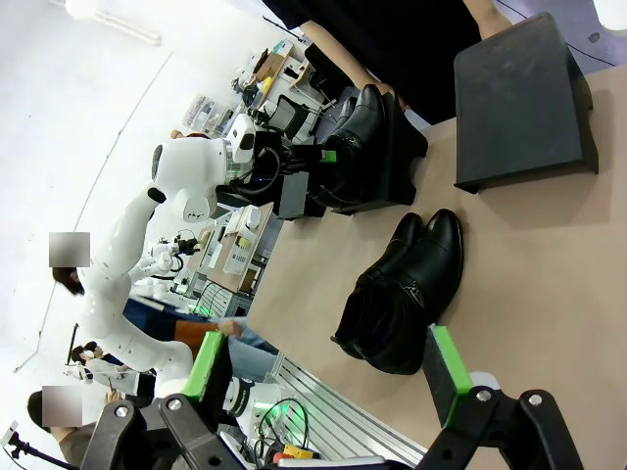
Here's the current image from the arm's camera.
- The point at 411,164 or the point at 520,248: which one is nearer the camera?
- The point at 520,248.
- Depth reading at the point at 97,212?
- ~4.530 metres.
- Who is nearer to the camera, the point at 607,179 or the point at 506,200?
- The point at 607,179.
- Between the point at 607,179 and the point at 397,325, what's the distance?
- ~0.348 metres.
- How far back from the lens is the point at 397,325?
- ~0.474 metres.
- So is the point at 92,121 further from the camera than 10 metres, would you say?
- Nope.
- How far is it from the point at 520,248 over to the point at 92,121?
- ~5.792 metres.
